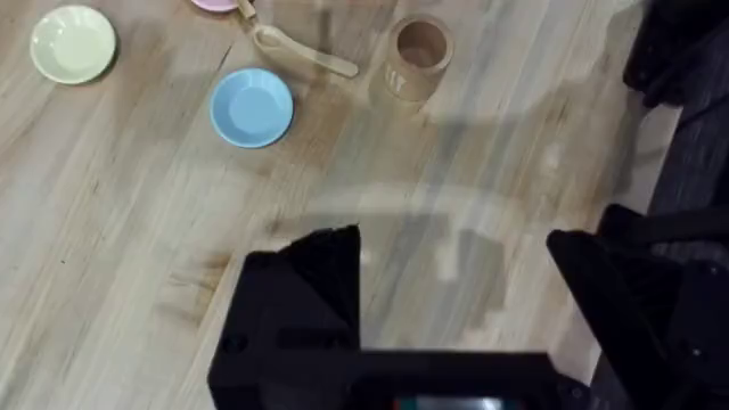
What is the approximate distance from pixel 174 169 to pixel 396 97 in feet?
0.749

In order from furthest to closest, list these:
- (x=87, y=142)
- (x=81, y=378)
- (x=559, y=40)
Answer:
(x=559, y=40), (x=87, y=142), (x=81, y=378)

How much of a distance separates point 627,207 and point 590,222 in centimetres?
3.8

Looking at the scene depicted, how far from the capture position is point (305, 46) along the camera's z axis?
0.420 metres

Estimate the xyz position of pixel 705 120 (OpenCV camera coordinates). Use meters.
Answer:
(0.936, -0.241, 1.126)

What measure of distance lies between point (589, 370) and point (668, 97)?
0.282 meters

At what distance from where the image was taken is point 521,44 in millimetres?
429

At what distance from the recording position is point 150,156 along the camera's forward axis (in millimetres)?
400

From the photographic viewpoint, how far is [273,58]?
1.367 ft

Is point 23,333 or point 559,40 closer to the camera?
point 23,333

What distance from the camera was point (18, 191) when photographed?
15.42 inches

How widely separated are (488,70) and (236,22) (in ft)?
0.854

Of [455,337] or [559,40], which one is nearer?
[455,337]

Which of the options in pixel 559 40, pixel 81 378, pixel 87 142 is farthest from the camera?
pixel 559 40

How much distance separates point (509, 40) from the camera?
42.9cm

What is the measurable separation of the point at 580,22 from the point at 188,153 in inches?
16.63

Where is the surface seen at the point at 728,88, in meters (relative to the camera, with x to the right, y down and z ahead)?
(1.012, -0.333, 1.143)

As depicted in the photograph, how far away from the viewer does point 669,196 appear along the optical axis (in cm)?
109.5

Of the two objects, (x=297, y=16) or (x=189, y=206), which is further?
(x=297, y=16)

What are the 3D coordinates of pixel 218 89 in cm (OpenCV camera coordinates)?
(-13.8, -11.5, 40.0)

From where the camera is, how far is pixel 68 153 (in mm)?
398

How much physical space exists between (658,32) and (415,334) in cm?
38.7

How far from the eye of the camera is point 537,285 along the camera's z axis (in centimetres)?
40.1
